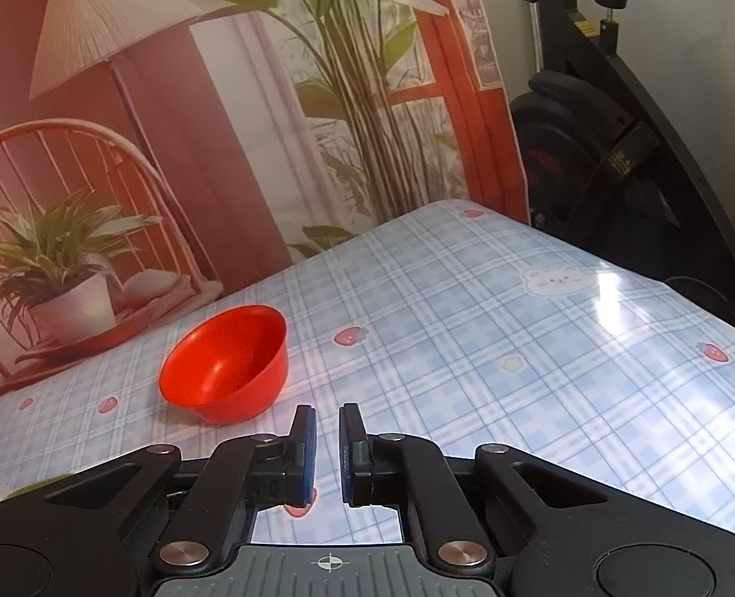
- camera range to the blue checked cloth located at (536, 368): 317 mm
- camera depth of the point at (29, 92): 441 mm
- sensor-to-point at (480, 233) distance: 485 mm
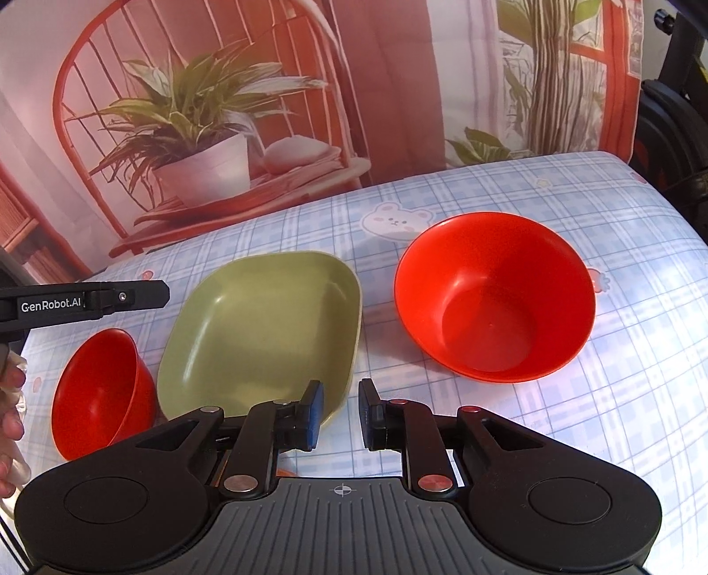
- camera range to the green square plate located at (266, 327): 220 mm
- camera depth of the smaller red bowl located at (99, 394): 232 mm
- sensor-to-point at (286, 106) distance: 348 mm
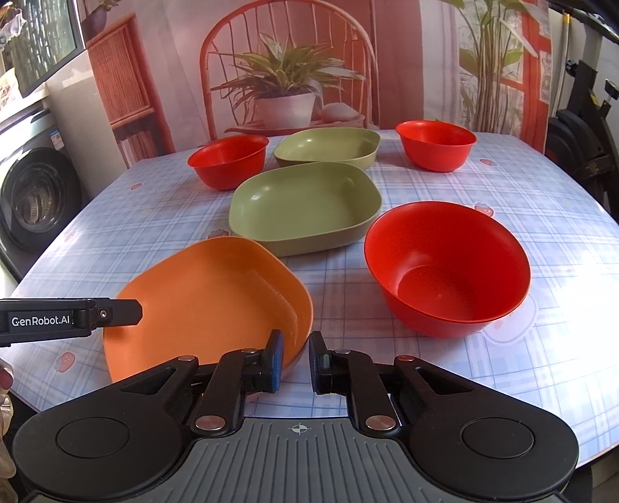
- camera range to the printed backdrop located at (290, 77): 548 mm
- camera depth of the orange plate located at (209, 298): 202 mm
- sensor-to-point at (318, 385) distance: 93 mm
